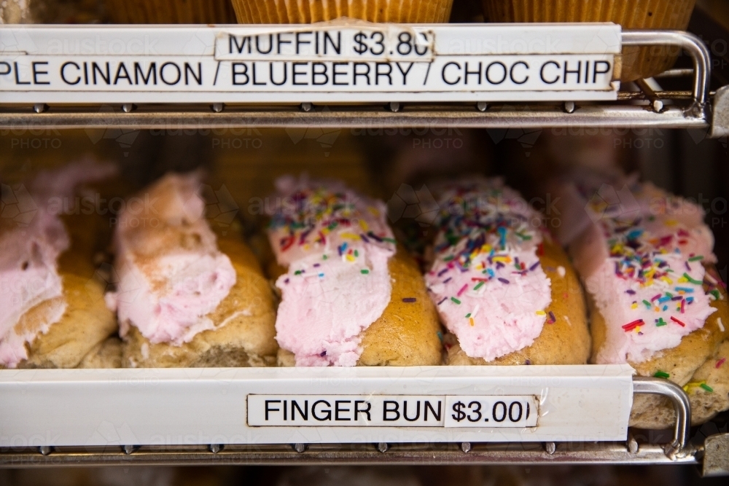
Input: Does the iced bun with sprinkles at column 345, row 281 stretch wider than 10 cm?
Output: no
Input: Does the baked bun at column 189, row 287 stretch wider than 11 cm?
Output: no
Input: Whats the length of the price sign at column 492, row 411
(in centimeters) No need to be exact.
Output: roughly 4 cm
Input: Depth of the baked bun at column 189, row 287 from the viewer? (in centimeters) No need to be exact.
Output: roughly 45 cm
